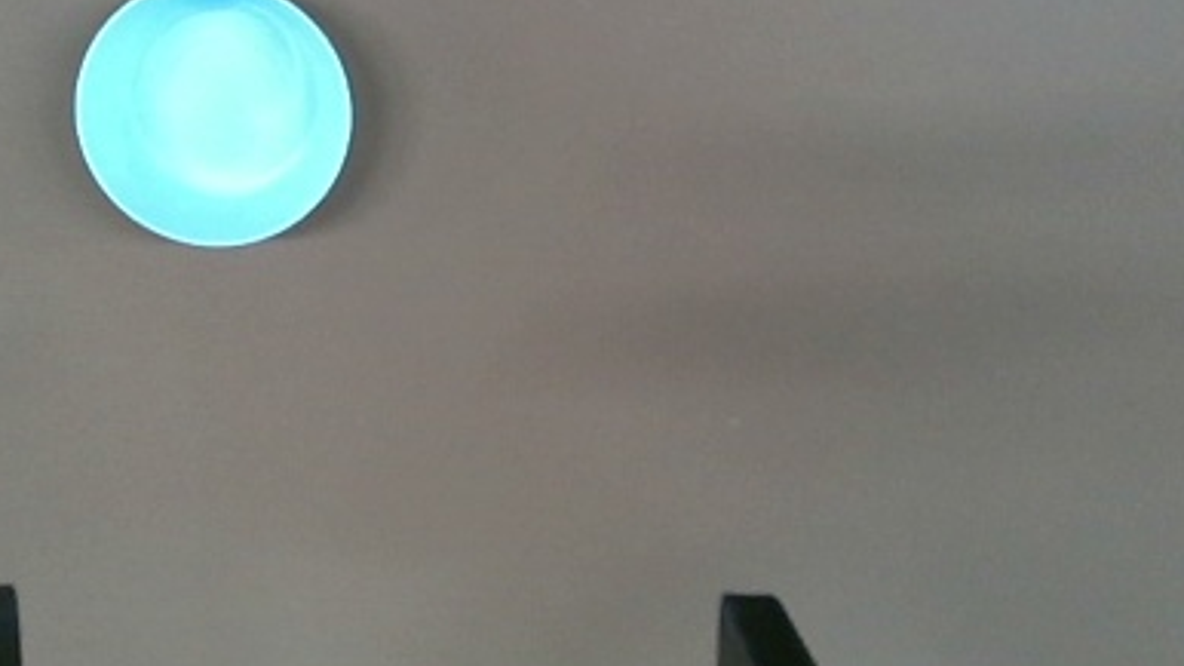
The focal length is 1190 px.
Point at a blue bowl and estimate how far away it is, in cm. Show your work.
Position in the image: (216, 121)
Opposite edges: (115, 13), (310, 208)
Span in the image = sqrt((310 - 115)^2 + (208 - 13)^2) = 276 px
Real span: about 12.2 cm
Distance = focal length * real span / span in the image = 1190 * 12.2 / 276 = 52.6 cm
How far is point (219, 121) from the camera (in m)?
0.560
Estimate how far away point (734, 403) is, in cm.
61.1
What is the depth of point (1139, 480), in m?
0.633
